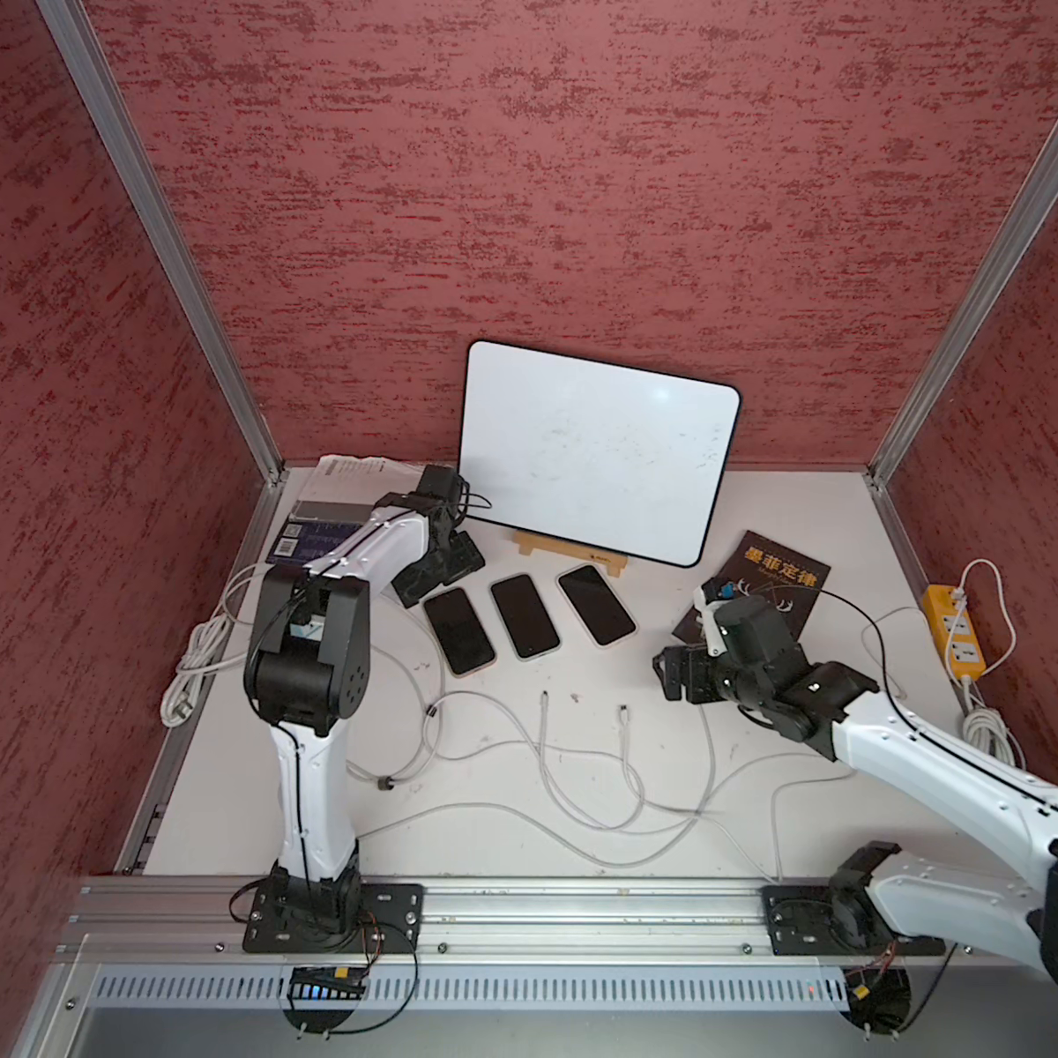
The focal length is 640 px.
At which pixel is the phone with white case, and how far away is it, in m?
(530, 630), 0.995 m
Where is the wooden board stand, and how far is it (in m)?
(529, 541), 1.070 m
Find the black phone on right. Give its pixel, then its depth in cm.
(602, 614), 101.3 cm
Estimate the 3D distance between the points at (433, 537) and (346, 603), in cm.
22.5
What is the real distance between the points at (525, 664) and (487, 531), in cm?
24.4
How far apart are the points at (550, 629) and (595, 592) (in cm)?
10.0
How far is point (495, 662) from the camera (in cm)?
97.1
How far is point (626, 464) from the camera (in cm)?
98.1
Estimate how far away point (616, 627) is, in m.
0.998
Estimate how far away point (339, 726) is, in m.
0.578
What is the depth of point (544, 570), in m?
1.072
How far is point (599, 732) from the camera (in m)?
0.906
